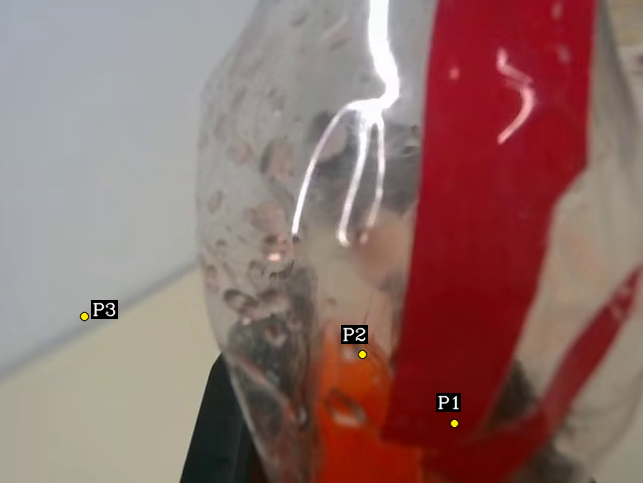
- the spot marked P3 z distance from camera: 18.9 in
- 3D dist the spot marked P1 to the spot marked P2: 0.9 in
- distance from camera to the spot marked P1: 2.7 in
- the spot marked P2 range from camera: 2.3 in
